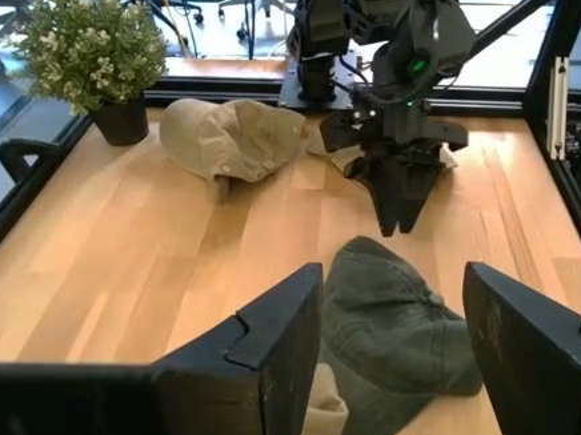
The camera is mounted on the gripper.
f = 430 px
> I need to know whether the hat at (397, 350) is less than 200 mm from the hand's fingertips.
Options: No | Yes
No
